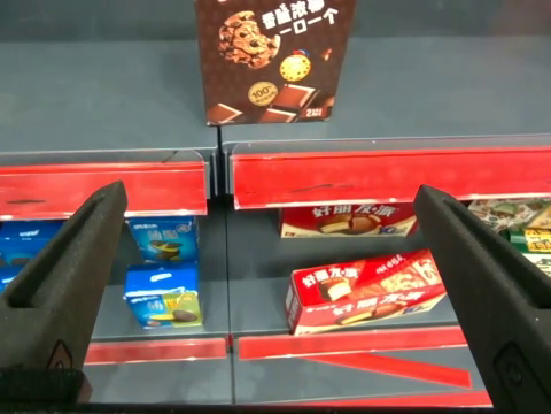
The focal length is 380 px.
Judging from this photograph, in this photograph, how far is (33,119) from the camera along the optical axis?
0.265 meters

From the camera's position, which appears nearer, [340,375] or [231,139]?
[231,139]

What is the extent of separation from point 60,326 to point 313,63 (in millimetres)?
229

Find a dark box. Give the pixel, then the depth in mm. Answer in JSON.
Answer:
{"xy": [273, 58], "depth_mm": 247}

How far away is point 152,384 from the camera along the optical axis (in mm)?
721

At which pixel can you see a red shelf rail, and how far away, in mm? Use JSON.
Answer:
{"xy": [41, 190], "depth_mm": 251}

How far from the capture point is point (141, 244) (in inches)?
22.89

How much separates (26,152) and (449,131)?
0.304m

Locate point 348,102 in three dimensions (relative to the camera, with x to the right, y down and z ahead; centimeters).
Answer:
(5.7, -8.2, 30.2)

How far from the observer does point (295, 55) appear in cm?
24.9

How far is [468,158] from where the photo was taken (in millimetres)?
288

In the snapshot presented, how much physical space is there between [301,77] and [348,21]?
45 mm

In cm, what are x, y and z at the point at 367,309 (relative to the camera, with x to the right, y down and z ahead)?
(13.7, 15.4, 57.3)

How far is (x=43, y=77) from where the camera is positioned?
0.294m

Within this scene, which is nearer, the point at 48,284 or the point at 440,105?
the point at 48,284

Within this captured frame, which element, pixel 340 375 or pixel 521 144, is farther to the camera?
pixel 340 375

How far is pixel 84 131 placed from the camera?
263mm

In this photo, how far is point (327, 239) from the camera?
706 mm

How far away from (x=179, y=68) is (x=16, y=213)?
0.173 m
